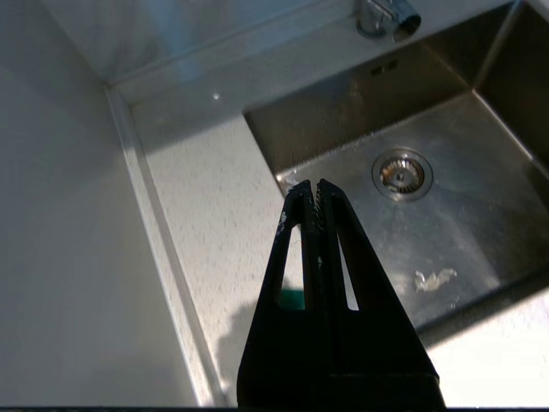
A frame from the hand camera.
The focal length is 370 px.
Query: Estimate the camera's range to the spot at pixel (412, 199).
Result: 69.0 cm.
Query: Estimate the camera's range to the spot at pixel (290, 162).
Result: 70.0 cm.
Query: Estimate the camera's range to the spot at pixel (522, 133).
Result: 69.6 cm.
